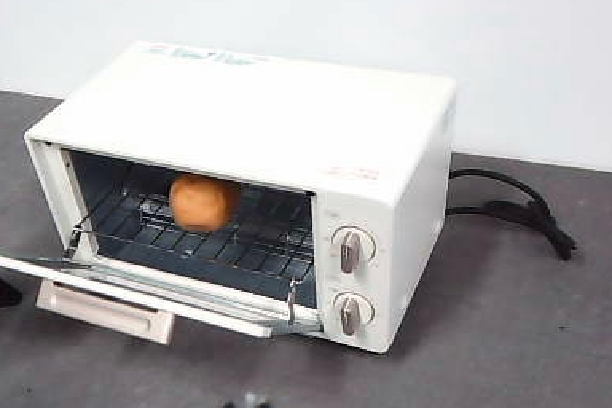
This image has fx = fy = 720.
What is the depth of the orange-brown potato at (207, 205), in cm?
67.4
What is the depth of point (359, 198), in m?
0.558
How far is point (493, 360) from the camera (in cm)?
68.5
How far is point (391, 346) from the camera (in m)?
0.708
